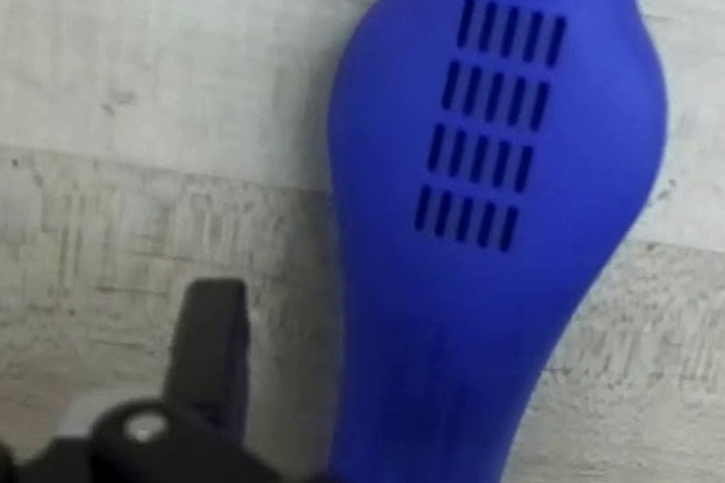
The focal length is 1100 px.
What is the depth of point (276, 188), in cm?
20.8
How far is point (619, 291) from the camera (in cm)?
22.3
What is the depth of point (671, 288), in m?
0.224
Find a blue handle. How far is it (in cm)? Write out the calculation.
Pixel: (495, 122)
Edge pixels: (328, 135), (601, 266)
Apparent span = √((601 − 328)² + (266 − 135)²) = 303 px
Real span ≈ 4.9 cm
Distance from the camera = focal length × real span / apparent span = 1100 × 4.9 / 303 = 17.8 cm
